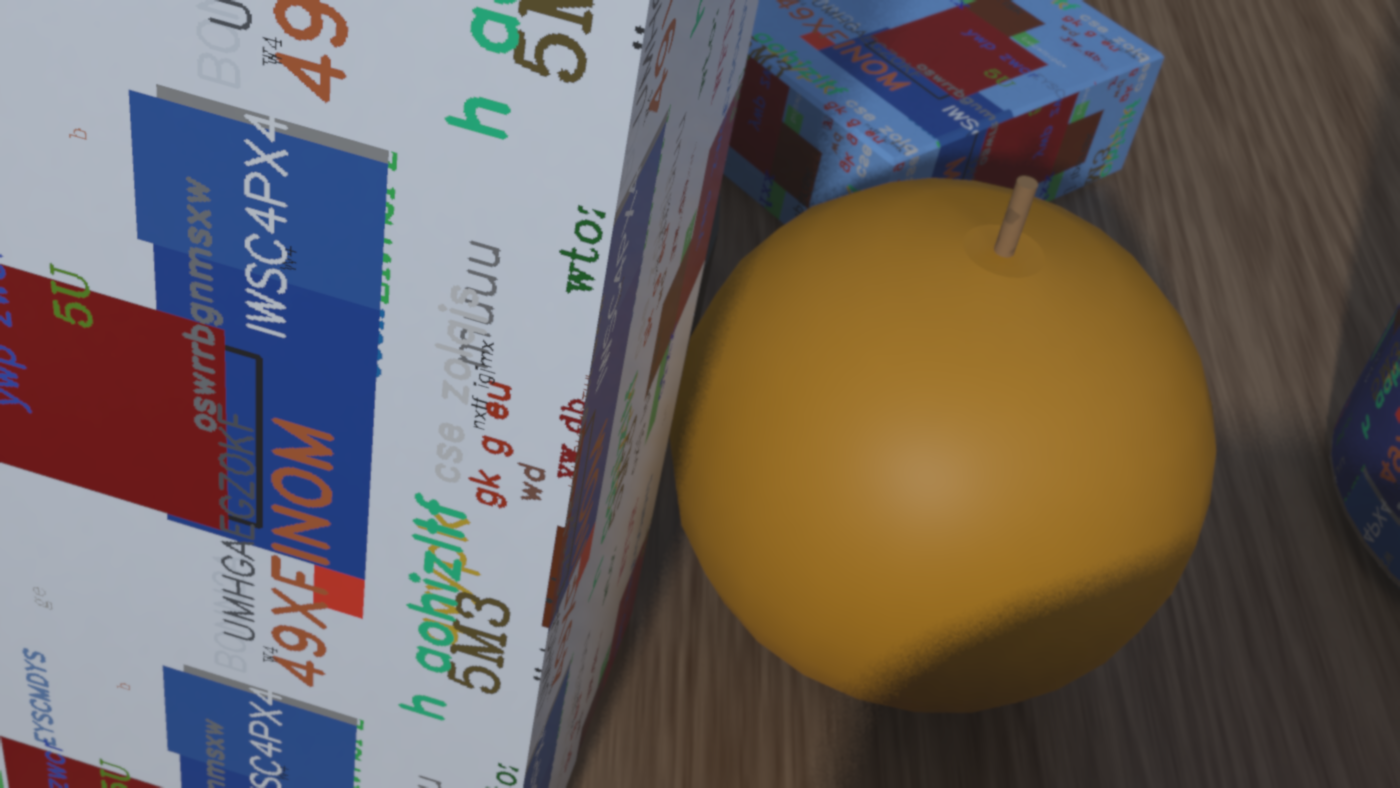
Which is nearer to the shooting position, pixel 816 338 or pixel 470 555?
pixel 470 555

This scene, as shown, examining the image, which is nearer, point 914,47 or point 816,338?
point 816,338

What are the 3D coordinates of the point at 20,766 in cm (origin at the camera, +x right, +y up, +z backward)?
(-7.6, -4.2, -20.5)

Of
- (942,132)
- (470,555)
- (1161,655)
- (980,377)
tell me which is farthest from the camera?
(942,132)

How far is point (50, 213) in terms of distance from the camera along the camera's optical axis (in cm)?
15.0

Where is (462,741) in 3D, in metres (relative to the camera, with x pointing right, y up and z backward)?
(-0.024, -0.034, -0.182)

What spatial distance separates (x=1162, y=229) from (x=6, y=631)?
0.747ft

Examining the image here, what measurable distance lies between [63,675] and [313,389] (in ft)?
0.190

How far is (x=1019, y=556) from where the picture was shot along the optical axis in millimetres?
209

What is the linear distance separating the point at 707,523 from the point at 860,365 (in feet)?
0.100

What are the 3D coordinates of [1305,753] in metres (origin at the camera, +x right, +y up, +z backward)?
(0.084, -0.050, -0.256)

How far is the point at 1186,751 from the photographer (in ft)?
0.828

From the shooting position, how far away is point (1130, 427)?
21.3cm

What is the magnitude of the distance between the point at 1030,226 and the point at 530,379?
0.316 ft

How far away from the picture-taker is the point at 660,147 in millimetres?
149

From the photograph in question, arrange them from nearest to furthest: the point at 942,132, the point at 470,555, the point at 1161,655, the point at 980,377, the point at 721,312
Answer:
the point at 470,555 → the point at 980,377 → the point at 721,312 → the point at 1161,655 → the point at 942,132

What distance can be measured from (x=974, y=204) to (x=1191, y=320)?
4.35 inches

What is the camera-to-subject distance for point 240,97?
0.452 feet

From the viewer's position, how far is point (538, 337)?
0.477 ft

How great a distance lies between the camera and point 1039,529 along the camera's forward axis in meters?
0.209

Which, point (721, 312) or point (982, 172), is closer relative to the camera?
point (721, 312)

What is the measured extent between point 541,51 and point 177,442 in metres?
0.058

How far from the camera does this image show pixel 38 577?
182 millimetres
